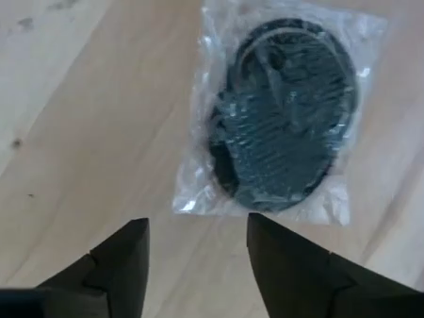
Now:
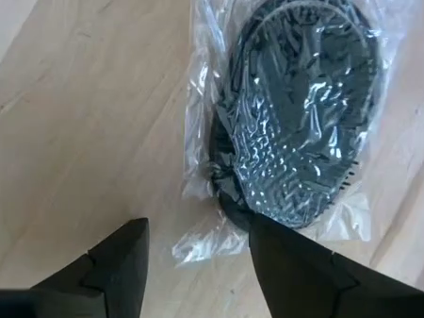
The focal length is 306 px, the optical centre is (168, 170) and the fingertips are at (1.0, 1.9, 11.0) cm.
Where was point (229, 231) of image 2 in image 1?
[228, 200]
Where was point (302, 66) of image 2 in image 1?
[285, 75]
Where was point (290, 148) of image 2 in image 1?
[275, 136]
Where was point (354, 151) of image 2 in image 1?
[331, 146]
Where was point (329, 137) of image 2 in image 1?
[308, 131]
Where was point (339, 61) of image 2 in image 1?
[317, 73]
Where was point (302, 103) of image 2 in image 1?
[285, 103]
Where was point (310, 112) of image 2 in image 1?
[291, 110]
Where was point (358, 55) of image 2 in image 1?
[334, 69]
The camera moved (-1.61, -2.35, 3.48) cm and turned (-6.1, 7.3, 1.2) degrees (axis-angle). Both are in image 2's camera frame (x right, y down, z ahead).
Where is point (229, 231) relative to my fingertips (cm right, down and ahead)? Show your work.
Same point in image 1: (228, 200)
Lens distortion: small
Without the rotation = (228, 200) rotated by (6.1, -7.3, -1.2) degrees = (188, 166)
Disparity in y = 166 - 231 = -65 px
Pixels from centre = 166 - 170 = -4 px
Depth = (focal length * move down - pixels from centre * move ahead) / disparity = (306 * (-2.35) - (-4) * 3.48) / (-65) = (-719.1 - (-13.92)) / (-65) = -705.18 / (-65) = 10.8 cm
Right of the camera = (x - centre x) * depth / focal length = (229 - 168) * 10.8 / 306 = 2.2 cm
Down from the camera = (y - centre y) * depth / focal length = (231 - 170) * 10.8 / 306 = 2.2 cm
From the fingertips = (right, down, depth) - fingertips = (2.2, 2.2, 10.8) - (1.0, 1.9, 11.0) = (1.2, 0.3, -0.2) cm
Is that point where the fingertips would close? yes
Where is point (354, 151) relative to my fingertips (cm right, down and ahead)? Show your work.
Same point in image 1: (331, 146)
Lens distortion: small
Without the rotation = (331, 146) rotated by (6.1, -7.3, -1.2) degrees = (285, 112)
Disparity in x = 285 - 354 = -69 px
Pixels from centre = 285 - 168 = 117 px
Depth = (focal length * move right - pixels from centre * move ahead) / disparity = (306 * (-1.61) - 117 * 3.48) / (-69) = (-492.66 - 407.16) / (-69) = -899.82 / (-69) = 13.0 cm
Right of the camera = (x - centre x) * depth / focal length = (354 - 168) * 13.0 / 306 = 7.9 cm
Down from the camera = (y - centre y) * depth / focal length = (151 - 170) * 13.0 / 306 = -0.8 cm
From the fingertips = (right, down, depth) - fingertips = (7.9, -0.8, 13.0) - (1.0, 1.9, 11.0) = (6.9, -2.7, 2.0) cm
Is that point where the fingertips would close? no
